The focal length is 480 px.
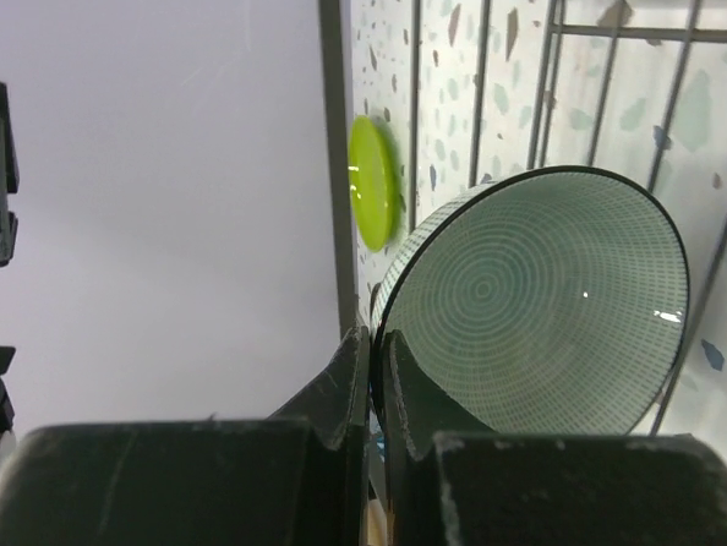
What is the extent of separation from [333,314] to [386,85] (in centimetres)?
41.2

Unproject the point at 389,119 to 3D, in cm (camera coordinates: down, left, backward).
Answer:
(-15.5, -2.7, -48.7)

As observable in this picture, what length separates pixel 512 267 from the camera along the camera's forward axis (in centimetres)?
16.7

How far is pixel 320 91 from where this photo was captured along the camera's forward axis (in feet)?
2.042

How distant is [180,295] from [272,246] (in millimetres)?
150

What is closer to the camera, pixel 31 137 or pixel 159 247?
pixel 31 137

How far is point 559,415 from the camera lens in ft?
0.554

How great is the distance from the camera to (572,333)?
0.565 feet

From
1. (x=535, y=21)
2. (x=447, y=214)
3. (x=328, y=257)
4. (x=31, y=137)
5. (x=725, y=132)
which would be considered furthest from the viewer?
(x=328, y=257)

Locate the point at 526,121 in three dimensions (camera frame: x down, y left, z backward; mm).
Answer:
(-84, -91, -265)

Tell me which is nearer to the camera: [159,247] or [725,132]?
[725,132]

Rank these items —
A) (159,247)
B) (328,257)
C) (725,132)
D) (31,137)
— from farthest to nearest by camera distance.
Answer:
(328,257) > (159,247) > (31,137) > (725,132)

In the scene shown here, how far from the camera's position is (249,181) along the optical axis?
2.145 ft

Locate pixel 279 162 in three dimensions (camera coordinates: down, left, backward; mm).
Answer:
(-148, 112, -652)

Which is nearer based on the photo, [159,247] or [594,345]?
[594,345]

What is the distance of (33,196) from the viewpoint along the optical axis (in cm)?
58.9

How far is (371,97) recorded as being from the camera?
0.537 metres

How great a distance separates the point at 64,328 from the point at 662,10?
2.460 ft

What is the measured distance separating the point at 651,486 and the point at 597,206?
13.0cm

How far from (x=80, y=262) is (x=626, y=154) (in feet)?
2.149

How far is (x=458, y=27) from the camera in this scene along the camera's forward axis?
0.322m

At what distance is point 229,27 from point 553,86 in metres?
0.450

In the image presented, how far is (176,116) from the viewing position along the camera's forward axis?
591 millimetres
